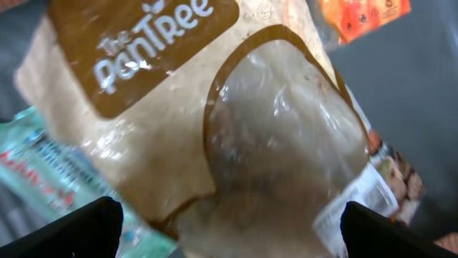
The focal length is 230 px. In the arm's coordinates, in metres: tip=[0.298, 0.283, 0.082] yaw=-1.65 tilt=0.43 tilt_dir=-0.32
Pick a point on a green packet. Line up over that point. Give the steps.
Green packet: at (48, 173)
Where the gripper would land: (224, 199)
Gap right in the image: about -0.093 m
Gap up in the image: about 0.009 m
Image right, in the arm's axes = (cos(yaw), sin(yaw)) = (cos(-1.65), sin(-1.65)) = (-0.079, -0.997)
Image up, in the arm's axes = (-sin(yaw), cos(yaw)) = (0.997, -0.079)
Move = gap right * image right + gap up * image up = -0.093 * (-0.079, -0.997) + 0.009 * (0.997, -0.079) = (0.016, 0.092) m
Goal = tip + move = (0.298, 0.283) + (0.016, 0.092) = (0.314, 0.375) m
Distance to move = sqrt(0.016^2 + 0.092^2) = 0.093 m
Lined up already (within 0.02 m)? 0.093 >= 0.02, so no
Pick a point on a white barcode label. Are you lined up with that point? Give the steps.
White barcode label: at (368, 190)
Where the gripper would land: (224, 199)
Gap right in the image: about 0.080 m
Gap up in the image: about -0.001 m
Image right, in the arm's axes = (cos(yaw), sin(yaw)) = (cos(-1.65), sin(-1.65)) = (-0.079, -0.997)
Image up, in the arm's axes = (-sin(yaw), cos(yaw)) = (0.997, -0.079)
Move = gap right * image right + gap up * image up = 0.080 * (-0.079, -0.997) + (-0.001) * (0.997, -0.079) = (-0.007, -0.080) m
Goal = tip + move = (0.298, 0.283) + (-0.007, -0.080) = (0.291, 0.203) m
Distance to move = sqrt((-0.007)^2 + (-0.080)^2) = 0.080 m
Lined up (within 0.02 m)? 0.080 >= 0.02, so no
